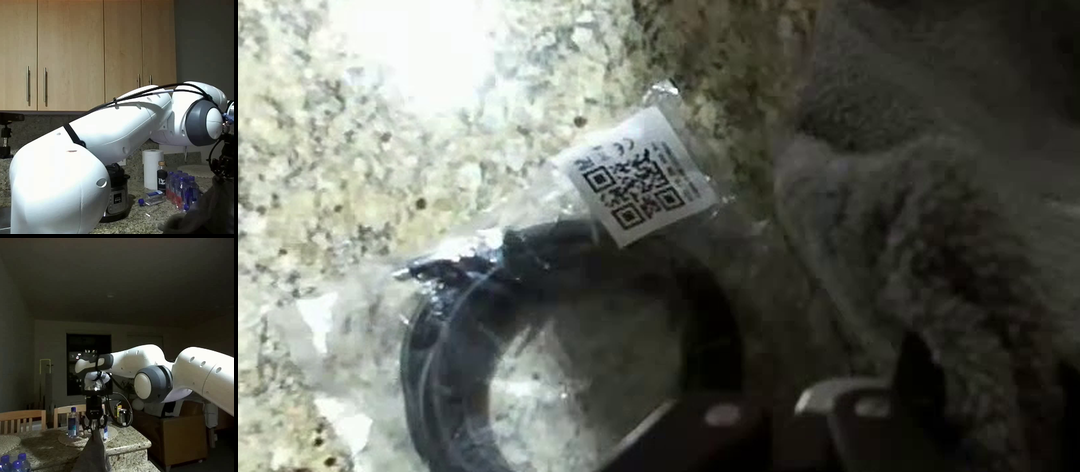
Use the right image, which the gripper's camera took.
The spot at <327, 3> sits 461 mm from the camera.
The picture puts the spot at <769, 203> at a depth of 413 mm.
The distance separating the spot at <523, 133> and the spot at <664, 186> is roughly 69 mm.
